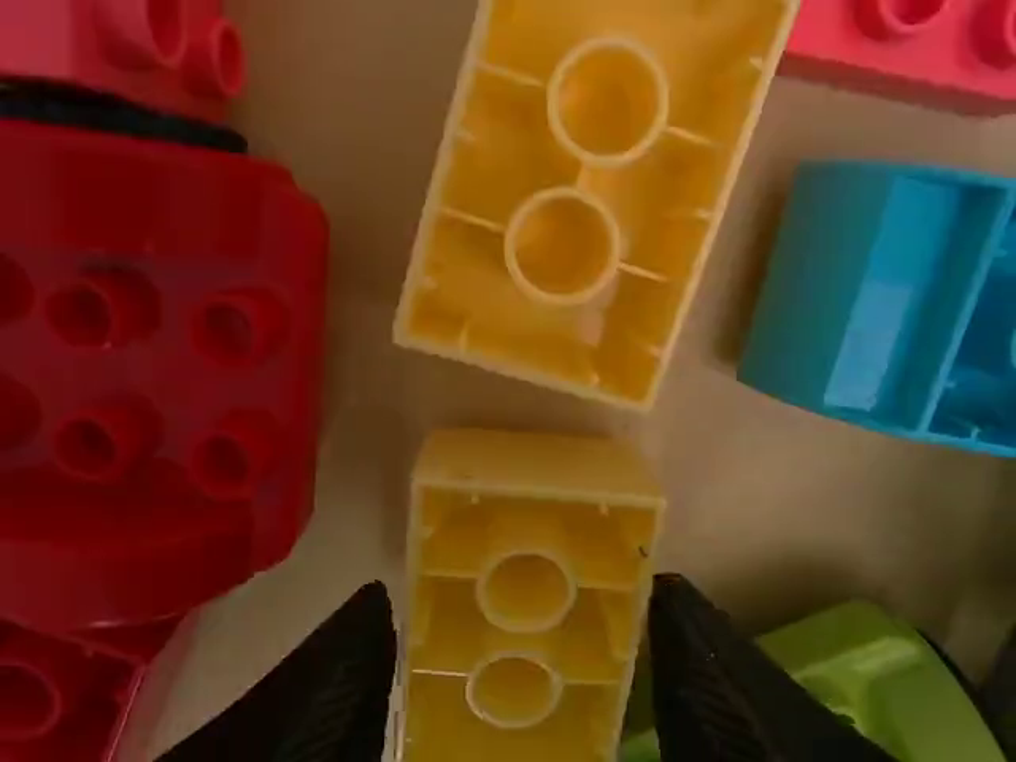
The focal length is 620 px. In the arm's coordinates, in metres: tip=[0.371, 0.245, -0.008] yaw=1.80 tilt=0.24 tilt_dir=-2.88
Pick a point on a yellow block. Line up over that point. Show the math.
Yellow block: at (531, 477)
Where the gripper would land: (524, 611)
Gap right in the picture ≈ 0.001 m
Gap up in the picture ≈ 0.025 m
Picture right, in the arm's axes = (cos(yaw), sin(yaw)) = (cos(1.80), sin(1.80)) = (-0.227, 0.974)
Picture up, in the arm's axes = (-sin(yaw), cos(yaw)) = (-0.974, -0.227)
Move = gap right * picture right + gap up * picture up = 0.001 * (-0.227, 0.974) + 0.025 * (-0.974, -0.227) = (-0.025, -0.005) m
Target = tip + move = (0.371, 0.245) + (-0.025, -0.005) = (0.346, 0.240) m
Distance to move = sqrt((-0.025)^2 + (-0.005)^2) = 0.025 m
Lined up before the move (within 0.02 m)? 0.025 >= 0.02, so no
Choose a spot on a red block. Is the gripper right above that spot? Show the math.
Red block: at (937, 42)
Where the gripper would land: (524, 611)
Gap right in the picture ≈ 0.054 m
Gap up in the picture ≈ 0.080 m
Picture right, in the arm's axes = (cos(yaw), sin(yaw)) = (cos(1.80), sin(1.80)) = (-0.227, 0.974)
Picture up, in the arm's axes = (-sin(yaw), cos(yaw)) = (-0.974, -0.227)
Move = gap right * picture right + gap up * picture up = 0.054 * (-0.227, 0.974) + 0.080 * (-0.974, -0.227) = (-0.090, 0.034) m
Target = tip + move = (0.371, 0.245) + (-0.090, 0.034) = (0.281, 0.279) m
Distance to move = sqrt((-0.090)^2 + 0.034^2) = 0.096 m
Lined up (within 0.02 m)? 0.096 >= 0.02, so no
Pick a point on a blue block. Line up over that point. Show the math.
Blue block: at (883, 302)
Where the gripper would land: (524, 611)
Gap right in the picture ≈ 0.046 m
Gap up in the picture ≈ 0.047 m
Picture right, in the arm's axes = (cos(yaw), sin(yaw)) = (cos(1.80), sin(1.80)) = (-0.227, 0.974)
Picture up, in the arm's axes = (-sin(yaw), cos(yaw)) = (-0.974, -0.227)
Move = gap right * picture right + gap up * picture up = 0.046 * (-0.227, 0.974) + 0.047 * (-0.974, -0.227) = (-0.056, 0.034) m
Target = tip + move = (0.371, 0.245) + (-0.056, 0.034) = (0.315, 0.279) m
Distance to move = sqrt((-0.056)^2 + 0.034^2) = 0.066 m
Lined up before the move (within 0.02 m)? 0.066 >= 0.02, so no
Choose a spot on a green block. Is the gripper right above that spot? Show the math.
Green block: at (872, 683)
Where the gripper would land: (524, 611)
Gap right in the picture ≈ 0.055 m
Gap up in the picture ≈ -0.013 m
Picture right, in the arm's axes = (cos(yaw), sin(yaw)) = (cos(1.80), sin(1.80)) = (-0.227, 0.974)
Picture up, in the arm's axes = (-sin(yaw), cos(yaw)) = (-0.974, -0.227)
Move = gap right * picture right + gap up * picture up = 0.055 * (-0.227, 0.974) + (-0.013) * (-0.974, -0.227) = (0.000, 0.057) m
Target = tip + move = (0.371, 0.245) + (0.000, 0.057) = (0.371, 0.302) m
Distance to move = sqrt(0.000^2 + 0.057^2) = 0.057 m
Lined up (within 0.02 m)? 0.057 >= 0.02, so no
